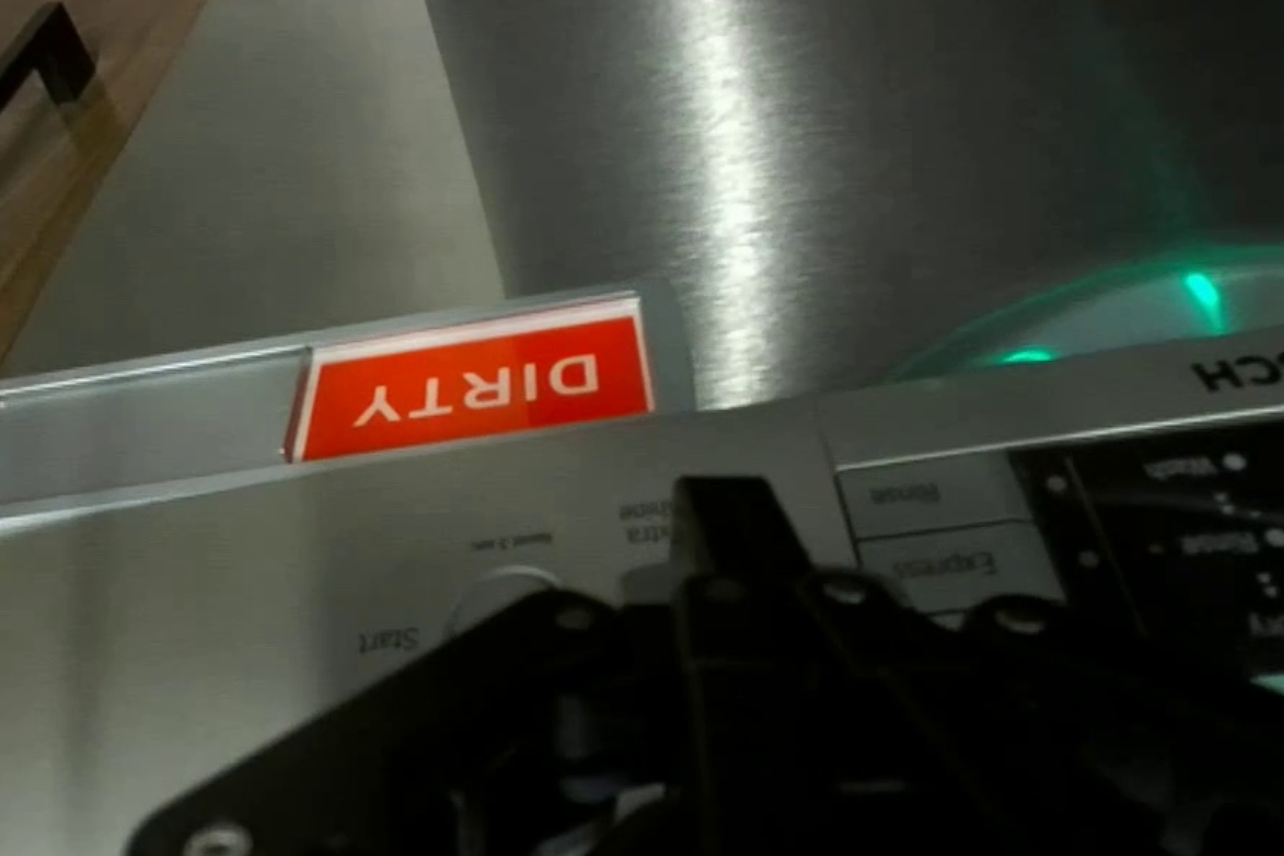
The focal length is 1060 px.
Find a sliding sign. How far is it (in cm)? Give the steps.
Location: (535, 370)
Endpoints: (300, 403), (646, 354)
Size in pixels = √((646 − 300)² + (403 − 354)²) = 349 px
Physical size ≈ 7.8 cm
Distance = focal length × physical size ÷ size in pixels = 1060 × 7.8 ÷ 349 = 23.7 cm
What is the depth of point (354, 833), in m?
0.088
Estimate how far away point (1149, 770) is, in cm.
10.7
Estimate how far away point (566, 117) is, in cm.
33.9
